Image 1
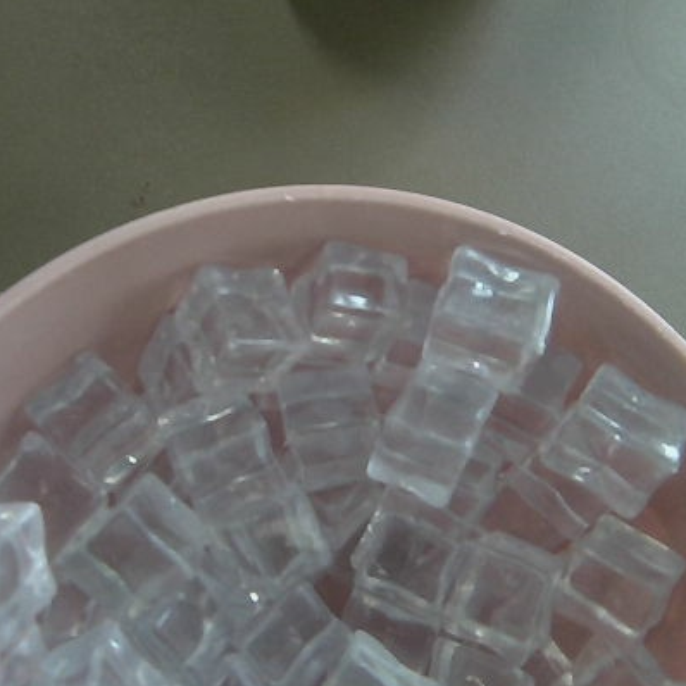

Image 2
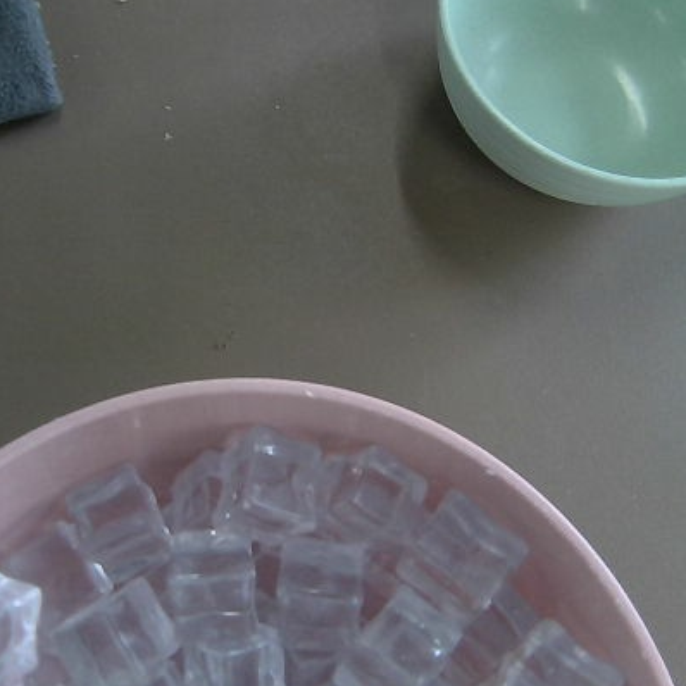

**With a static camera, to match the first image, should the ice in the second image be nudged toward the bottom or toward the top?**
toward the top

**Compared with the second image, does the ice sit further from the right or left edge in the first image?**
left

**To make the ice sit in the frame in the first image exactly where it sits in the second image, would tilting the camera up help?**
yes

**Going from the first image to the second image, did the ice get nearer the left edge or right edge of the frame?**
left edge

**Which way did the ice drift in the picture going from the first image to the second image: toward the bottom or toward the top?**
toward the bottom

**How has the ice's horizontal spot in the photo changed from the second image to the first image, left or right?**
right

